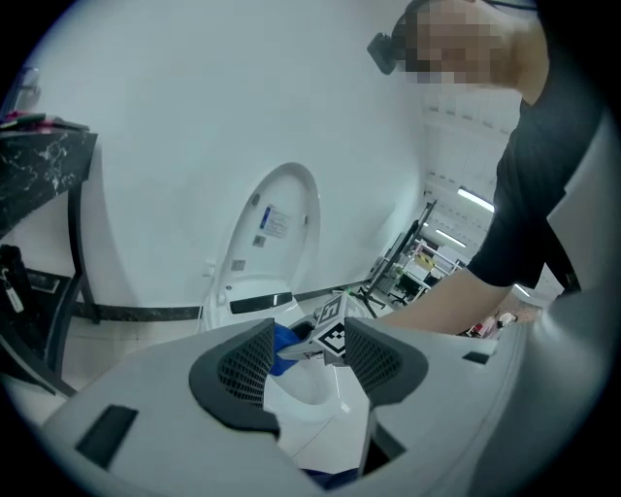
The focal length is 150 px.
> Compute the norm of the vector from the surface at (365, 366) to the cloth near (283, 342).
284mm
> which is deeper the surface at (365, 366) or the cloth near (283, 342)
The cloth near (283, 342)
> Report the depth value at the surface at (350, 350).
103mm
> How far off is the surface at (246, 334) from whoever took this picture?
79mm
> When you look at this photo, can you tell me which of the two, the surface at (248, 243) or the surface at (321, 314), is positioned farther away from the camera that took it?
The surface at (248, 243)
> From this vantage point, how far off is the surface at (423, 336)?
65mm
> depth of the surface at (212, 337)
67mm
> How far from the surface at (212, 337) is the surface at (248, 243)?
495mm
